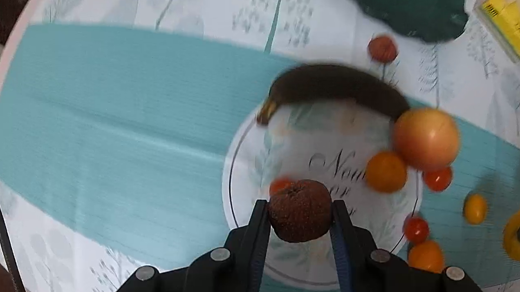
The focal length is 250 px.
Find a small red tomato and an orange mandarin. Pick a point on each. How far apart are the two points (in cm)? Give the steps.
Small red tomato: at (415, 229), depth ≈ 22.0 cm
Orange mandarin: at (386, 171), depth ≈ 20.9 cm
Gap across the image ≈ 7.2 cm
Depth gap = 22.0 − 20.9 = 1.1 cm
Distance = √(gap across the image² + depth gap²) = √(7.2² + 1.1²) = 7.3 cm
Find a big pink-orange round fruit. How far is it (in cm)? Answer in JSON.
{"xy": [426, 138], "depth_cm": 19.1}
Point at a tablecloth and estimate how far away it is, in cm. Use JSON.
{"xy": [105, 129], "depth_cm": 19.7}
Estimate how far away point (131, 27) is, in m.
0.213
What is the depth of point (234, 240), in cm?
9.1
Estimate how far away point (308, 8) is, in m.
0.252
